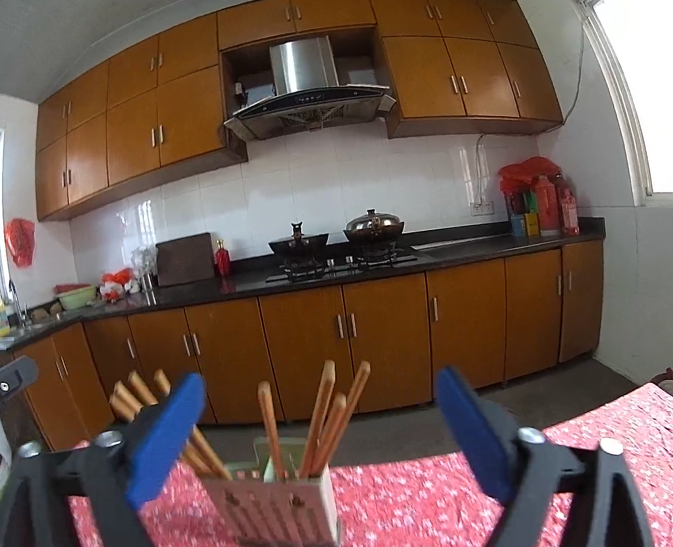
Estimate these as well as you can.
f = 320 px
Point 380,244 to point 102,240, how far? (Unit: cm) ~198.8 centimeters
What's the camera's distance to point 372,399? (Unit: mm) ~1460 millimeters
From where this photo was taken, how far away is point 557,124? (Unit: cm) ~147.7 centimeters
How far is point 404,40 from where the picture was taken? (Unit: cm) ~138.7 centimeters
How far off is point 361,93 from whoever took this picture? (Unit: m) ~1.372 meters
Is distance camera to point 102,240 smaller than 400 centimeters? yes
